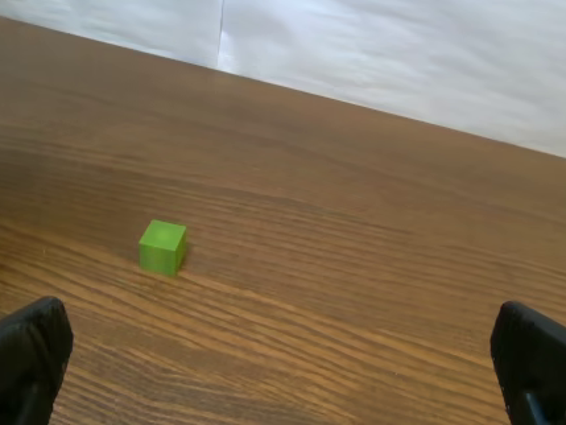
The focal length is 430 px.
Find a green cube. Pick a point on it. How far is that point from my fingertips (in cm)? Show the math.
Where the fingertips would meet: at (280, 324), depth: about 9.9 cm
Green cube: at (165, 235), depth: about 31.5 cm
Ahead = object depth - fingertip depth = 31.5 - 9.9 = 21.6 cm
Right of the fingertips: about -8.3 cm
Down from the fingertips: about 0.1 cm
Straight-line distance = sqrt(ahead^2 + right^2 + down^2) = sqrt(21.6^2 + (-8.3)^2 + 0.1^2) = 23.1 cm
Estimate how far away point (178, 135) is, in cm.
47.4
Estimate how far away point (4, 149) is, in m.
0.40
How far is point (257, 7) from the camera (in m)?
0.58
